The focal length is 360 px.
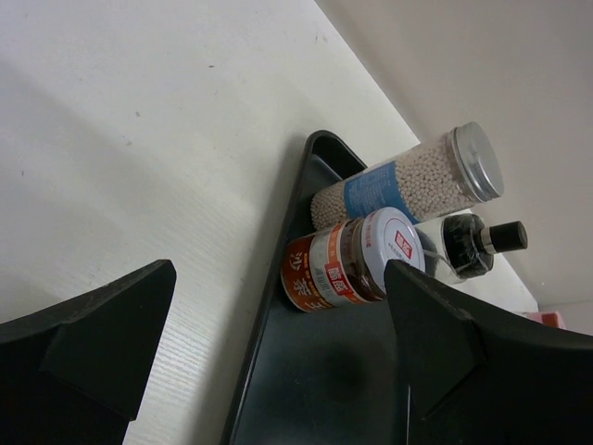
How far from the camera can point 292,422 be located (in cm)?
25.7

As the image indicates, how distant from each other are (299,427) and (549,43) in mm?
529

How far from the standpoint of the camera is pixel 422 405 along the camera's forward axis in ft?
0.34

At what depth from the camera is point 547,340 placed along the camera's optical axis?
0.198 ft

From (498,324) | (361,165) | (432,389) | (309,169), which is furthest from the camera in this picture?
(361,165)

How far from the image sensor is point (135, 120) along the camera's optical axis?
236mm

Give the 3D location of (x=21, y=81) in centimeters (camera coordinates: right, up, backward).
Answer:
(-14.6, 8.0, -19.4)

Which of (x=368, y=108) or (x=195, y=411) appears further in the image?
(x=368, y=108)

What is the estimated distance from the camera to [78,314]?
9.0 cm

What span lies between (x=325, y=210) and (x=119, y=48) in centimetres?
19.7

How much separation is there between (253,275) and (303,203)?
0.307 feet

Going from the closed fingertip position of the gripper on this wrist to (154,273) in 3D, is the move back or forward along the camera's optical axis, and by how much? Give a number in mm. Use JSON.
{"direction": "back", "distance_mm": 18}

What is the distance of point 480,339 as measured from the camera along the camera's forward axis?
0.07m

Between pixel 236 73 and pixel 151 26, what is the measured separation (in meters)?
0.08

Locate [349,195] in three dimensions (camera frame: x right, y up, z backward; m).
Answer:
(0.050, 0.027, -0.302)

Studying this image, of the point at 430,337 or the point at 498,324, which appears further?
the point at 430,337

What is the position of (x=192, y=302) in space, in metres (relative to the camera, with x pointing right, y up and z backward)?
(-0.062, -0.048, -0.229)

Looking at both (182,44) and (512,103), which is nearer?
(182,44)

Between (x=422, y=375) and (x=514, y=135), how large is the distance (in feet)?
1.91

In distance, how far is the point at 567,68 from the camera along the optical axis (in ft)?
1.52

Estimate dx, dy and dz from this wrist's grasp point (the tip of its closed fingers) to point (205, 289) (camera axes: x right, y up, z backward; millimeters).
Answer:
(-51, -24, -88)

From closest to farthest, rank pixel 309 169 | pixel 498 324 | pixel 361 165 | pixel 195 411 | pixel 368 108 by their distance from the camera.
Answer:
1. pixel 498 324
2. pixel 195 411
3. pixel 309 169
4. pixel 361 165
5. pixel 368 108

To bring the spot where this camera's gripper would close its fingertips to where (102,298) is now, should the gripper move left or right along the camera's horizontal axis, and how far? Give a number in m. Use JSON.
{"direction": "left", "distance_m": 0.049}

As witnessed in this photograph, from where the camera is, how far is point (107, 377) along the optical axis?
0.10 m

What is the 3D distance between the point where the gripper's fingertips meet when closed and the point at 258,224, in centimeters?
14.0

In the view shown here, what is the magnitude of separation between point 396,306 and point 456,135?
0.17m

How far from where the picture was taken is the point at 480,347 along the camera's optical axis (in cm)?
7.0
